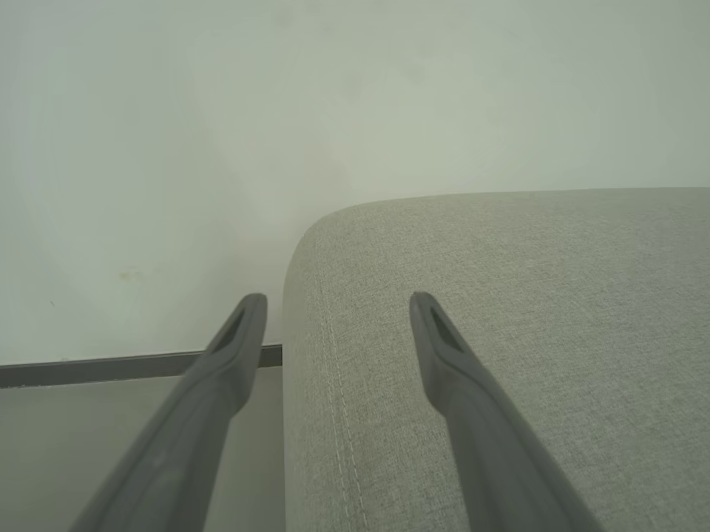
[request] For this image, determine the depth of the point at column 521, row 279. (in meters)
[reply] About 0.255 m
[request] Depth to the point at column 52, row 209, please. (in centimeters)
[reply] About 45.9 cm
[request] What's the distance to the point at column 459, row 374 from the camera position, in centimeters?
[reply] About 7.8 cm
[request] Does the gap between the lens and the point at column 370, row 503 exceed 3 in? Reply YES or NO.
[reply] YES
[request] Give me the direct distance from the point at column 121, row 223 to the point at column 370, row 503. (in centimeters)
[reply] About 48.5 cm
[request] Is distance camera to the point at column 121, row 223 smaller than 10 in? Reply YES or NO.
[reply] NO
